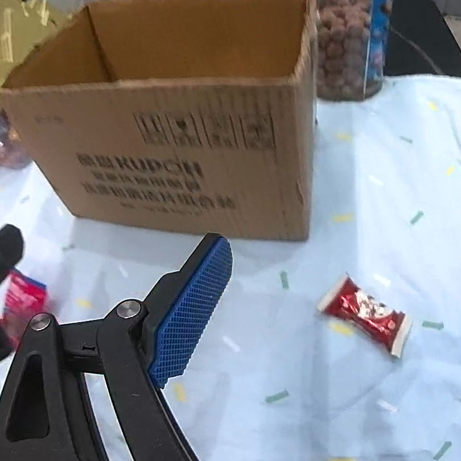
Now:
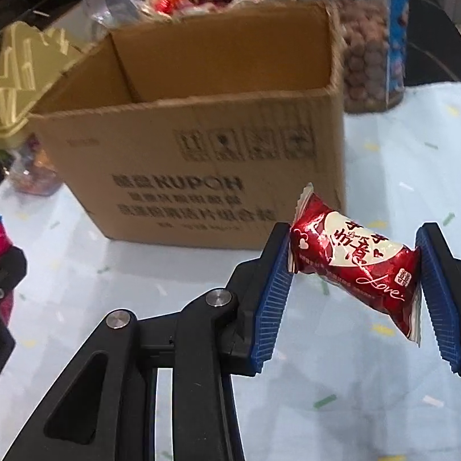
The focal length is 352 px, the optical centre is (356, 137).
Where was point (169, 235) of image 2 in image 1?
[132, 216]
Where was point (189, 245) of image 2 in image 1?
[152, 227]
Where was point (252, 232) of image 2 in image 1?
[212, 219]
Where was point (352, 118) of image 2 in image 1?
[326, 105]
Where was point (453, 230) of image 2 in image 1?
[421, 230]
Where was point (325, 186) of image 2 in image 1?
[284, 179]
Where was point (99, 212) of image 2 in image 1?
[65, 189]
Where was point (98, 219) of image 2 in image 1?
[64, 196]
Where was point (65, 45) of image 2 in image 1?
[46, 17]
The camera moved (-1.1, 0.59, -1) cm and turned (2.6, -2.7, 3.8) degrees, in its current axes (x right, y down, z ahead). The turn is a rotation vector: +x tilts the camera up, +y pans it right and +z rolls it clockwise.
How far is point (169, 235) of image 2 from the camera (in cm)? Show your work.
Match in image 1: (132, 216)
Lens distortion: too large to triangulate
Depth ~ 25.4 cm
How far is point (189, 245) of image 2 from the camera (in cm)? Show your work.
Match in image 1: (152, 227)
Lens distortion: too large to triangulate
Depth ~ 26.3 cm
